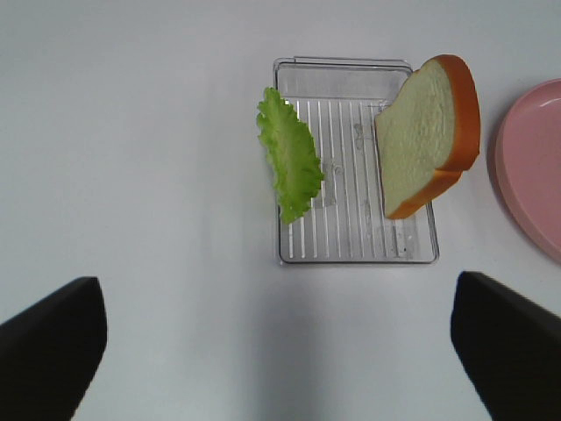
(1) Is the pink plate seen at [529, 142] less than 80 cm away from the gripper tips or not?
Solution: yes
